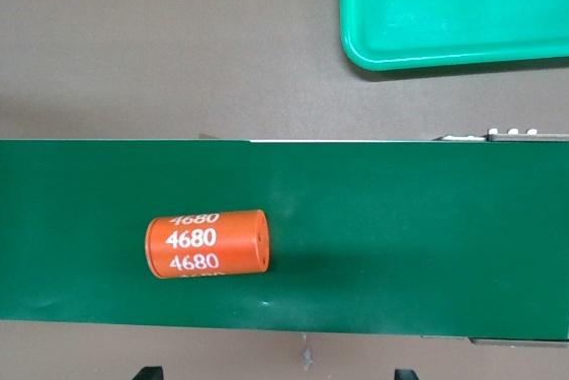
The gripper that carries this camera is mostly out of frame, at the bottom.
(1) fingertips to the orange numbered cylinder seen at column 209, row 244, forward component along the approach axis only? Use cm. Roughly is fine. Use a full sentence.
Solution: Depth-wise, along the approach, the orange numbered cylinder seen at column 209, row 244 lies in front of the fingers by 11 centimetres.
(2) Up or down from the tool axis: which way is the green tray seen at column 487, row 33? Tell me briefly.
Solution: Go up.
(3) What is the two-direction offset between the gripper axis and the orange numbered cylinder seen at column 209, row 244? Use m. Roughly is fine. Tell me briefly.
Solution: Move 0.06 metres to the left and 0.04 metres up.
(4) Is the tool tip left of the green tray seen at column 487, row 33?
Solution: Yes.
